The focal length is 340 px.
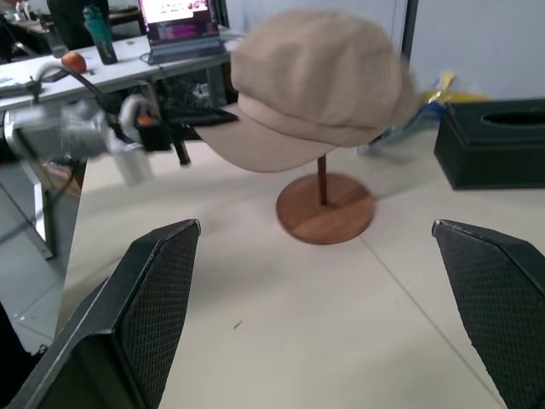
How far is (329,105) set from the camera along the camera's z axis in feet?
1.137

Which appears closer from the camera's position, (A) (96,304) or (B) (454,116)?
(A) (96,304)

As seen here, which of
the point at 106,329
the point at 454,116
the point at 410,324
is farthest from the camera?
the point at 454,116

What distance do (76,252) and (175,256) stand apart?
1.612 ft

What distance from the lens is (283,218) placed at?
48.4cm

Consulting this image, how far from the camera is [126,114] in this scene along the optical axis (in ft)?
1.245

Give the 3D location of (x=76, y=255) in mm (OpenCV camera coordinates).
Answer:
(-281, 75, 489)

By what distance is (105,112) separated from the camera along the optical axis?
1.313ft

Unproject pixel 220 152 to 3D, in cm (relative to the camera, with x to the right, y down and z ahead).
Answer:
(-5.5, -6.0, 38.7)

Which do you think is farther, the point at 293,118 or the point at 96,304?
the point at 293,118

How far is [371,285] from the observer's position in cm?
38.7

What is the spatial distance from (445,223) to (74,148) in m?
0.426

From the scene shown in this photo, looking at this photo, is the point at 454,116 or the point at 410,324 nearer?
the point at 410,324

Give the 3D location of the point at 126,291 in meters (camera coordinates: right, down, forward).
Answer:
(-0.027, 0.017, 0.063)

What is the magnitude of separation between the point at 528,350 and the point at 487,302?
0.014 metres

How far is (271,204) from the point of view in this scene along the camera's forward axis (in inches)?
20.79

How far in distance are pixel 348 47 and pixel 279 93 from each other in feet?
0.267

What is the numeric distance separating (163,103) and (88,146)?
10.7 centimetres

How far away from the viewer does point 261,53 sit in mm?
342

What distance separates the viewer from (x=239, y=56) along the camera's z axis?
0.354 meters

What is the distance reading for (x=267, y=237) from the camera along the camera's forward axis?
0.470 m

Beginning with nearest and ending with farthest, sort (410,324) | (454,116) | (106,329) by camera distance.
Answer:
(106,329)
(410,324)
(454,116)

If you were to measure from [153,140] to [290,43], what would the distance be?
19.1 cm
